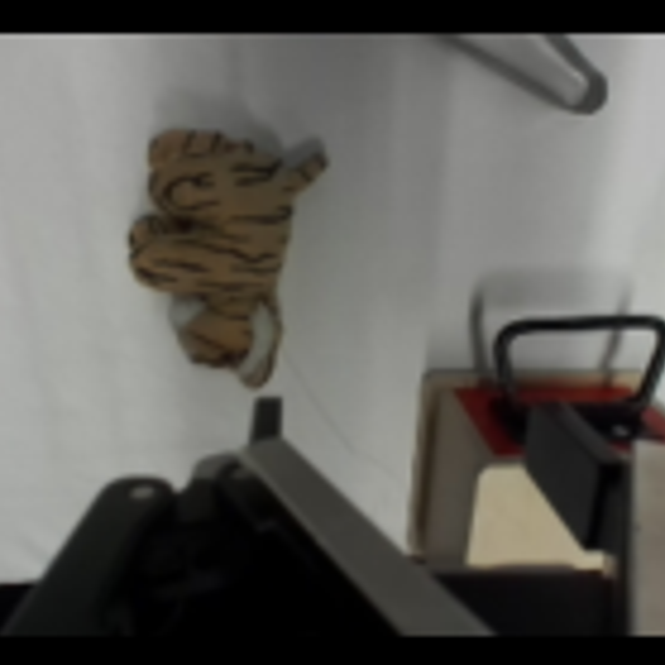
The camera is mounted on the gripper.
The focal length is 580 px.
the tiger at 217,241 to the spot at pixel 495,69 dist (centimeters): 17.8
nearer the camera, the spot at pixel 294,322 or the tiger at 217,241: tiger at 217,241
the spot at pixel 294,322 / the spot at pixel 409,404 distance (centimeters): 9.9
